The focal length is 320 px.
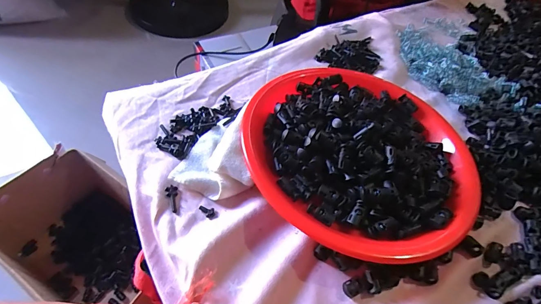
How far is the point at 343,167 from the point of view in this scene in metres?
0.323

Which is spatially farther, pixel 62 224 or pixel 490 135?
pixel 62 224

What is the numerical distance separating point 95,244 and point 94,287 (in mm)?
93

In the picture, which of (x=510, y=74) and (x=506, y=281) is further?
(x=510, y=74)

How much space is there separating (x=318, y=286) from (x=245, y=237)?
8.0cm

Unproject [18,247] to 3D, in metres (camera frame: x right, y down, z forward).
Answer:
(-0.552, 0.209, 0.698)

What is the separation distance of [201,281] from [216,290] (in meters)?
0.017

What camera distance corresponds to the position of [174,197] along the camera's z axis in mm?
322

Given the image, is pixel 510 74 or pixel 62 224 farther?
pixel 62 224

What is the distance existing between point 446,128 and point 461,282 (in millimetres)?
183

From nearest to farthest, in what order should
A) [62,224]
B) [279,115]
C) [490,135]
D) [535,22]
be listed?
[279,115]
[490,135]
[535,22]
[62,224]

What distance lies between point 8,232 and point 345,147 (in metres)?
0.731

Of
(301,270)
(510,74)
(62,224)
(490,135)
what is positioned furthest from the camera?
(62,224)

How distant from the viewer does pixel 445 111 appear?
440 millimetres

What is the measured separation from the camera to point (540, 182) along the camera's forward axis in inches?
14.33

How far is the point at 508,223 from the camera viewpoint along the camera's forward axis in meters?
0.344

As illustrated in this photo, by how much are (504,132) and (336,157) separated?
0.769 feet

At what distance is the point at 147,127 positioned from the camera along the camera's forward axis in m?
0.370

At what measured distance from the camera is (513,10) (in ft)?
2.023

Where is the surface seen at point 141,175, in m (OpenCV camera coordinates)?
(-0.135, 0.025, 0.335)

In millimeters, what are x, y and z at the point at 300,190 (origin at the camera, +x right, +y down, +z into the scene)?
(30, 38, 316)

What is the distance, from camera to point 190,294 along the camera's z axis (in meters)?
0.269

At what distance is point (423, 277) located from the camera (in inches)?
11.75
